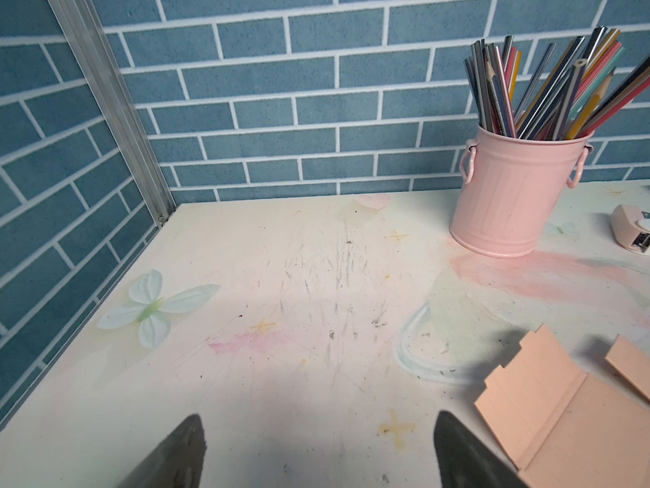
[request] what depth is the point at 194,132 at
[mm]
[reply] 445mm
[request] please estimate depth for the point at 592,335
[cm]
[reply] 23.2cm
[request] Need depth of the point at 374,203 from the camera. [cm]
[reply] 42.4cm
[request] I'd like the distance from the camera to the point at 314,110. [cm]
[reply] 42.6cm
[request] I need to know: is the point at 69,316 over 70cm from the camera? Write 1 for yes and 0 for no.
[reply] 0
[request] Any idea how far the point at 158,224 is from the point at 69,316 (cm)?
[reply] 20.9cm
